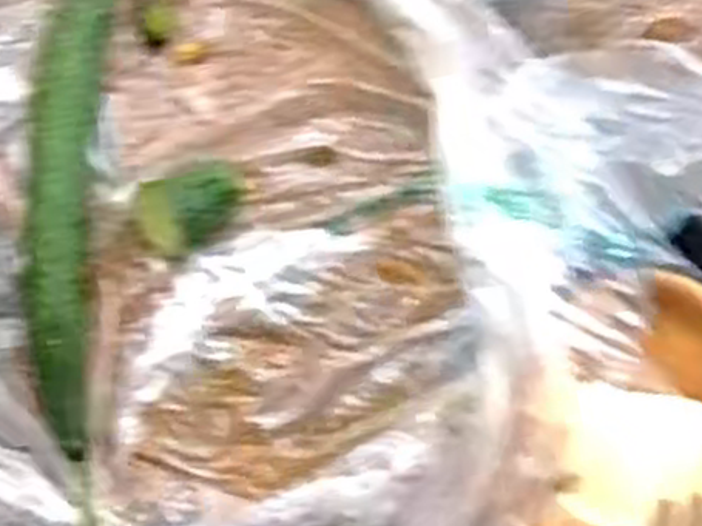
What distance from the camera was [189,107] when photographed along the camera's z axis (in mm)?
594

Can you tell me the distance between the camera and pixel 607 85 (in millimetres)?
596

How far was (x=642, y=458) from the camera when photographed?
19.02 inches

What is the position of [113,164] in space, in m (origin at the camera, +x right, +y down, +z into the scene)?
(-0.121, -0.050, 0.570)

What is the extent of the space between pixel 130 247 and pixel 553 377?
0.690ft

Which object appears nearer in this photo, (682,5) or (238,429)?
(238,429)

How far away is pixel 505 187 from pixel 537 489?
14.3 centimetres

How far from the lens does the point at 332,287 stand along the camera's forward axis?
56.4cm

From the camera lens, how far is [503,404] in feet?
1.667

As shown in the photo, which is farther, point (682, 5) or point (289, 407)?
point (682, 5)

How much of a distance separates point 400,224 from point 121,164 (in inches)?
5.73

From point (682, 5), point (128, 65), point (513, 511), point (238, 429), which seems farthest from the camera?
point (682, 5)

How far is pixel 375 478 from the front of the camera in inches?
20.96

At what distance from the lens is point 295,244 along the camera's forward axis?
56.7cm

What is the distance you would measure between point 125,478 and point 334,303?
133mm

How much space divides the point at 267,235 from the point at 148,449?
122 millimetres

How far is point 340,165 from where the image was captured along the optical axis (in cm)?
59.6

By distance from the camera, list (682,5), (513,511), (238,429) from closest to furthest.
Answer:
1. (513,511)
2. (238,429)
3. (682,5)

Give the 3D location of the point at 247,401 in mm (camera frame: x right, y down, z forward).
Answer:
(-50, 67, 545)

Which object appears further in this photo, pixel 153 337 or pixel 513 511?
pixel 153 337

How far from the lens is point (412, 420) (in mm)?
539

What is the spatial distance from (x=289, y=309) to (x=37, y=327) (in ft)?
0.405

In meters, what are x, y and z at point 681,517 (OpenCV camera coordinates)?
(0.129, 0.101, 0.469)
